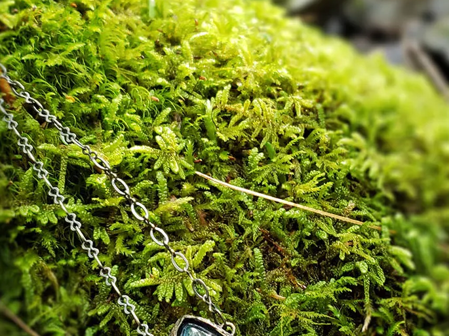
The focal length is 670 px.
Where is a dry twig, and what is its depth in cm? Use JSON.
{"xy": [285, 202], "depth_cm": 16.3}
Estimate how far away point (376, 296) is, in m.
0.165
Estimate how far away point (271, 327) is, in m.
0.154
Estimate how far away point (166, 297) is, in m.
0.146
